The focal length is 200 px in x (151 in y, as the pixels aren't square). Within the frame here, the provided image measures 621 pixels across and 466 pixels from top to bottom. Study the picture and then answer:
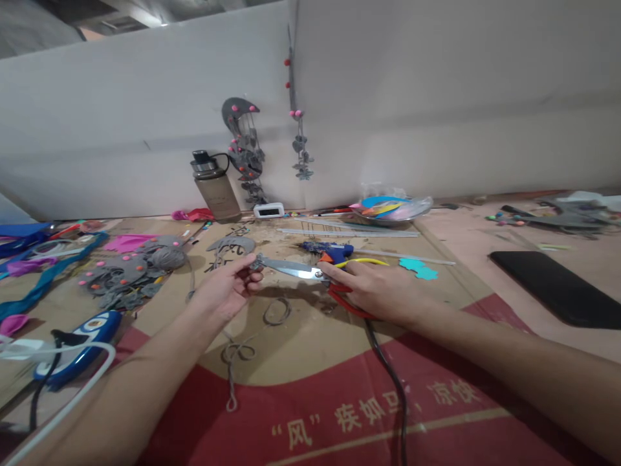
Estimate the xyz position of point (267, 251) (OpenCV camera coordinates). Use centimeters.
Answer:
(-9.6, 5.3, 44.2)

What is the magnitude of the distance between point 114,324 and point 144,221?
0.44 m

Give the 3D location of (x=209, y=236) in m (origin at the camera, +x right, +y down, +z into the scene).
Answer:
(-0.268, 0.012, 0.509)

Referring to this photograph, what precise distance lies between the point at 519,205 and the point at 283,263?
651 mm

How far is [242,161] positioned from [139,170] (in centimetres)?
40.0

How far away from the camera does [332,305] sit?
12.81 inches

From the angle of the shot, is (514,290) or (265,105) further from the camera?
(265,105)

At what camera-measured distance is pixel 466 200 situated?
0.64 m

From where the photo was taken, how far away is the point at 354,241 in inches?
18.60

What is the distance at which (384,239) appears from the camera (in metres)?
0.48

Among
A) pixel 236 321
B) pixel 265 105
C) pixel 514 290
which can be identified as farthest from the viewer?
pixel 265 105

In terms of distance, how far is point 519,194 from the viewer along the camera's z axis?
2.191 feet

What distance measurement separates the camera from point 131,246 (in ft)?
1.51

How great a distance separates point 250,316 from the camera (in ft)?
0.99

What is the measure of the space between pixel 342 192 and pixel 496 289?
0.38 metres

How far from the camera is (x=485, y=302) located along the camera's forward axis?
0.34 m

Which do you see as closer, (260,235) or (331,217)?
(260,235)

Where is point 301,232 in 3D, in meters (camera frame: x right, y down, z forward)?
(-0.025, -0.003, 0.510)

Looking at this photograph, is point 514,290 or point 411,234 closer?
point 514,290

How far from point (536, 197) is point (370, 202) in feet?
1.56

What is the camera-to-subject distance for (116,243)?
0.47 m

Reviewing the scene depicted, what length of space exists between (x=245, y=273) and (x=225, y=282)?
0.06 m

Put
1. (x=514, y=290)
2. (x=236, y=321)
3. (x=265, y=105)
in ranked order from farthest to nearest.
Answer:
1. (x=265, y=105)
2. (x=514, y=290)
3. (x=236, y=321)
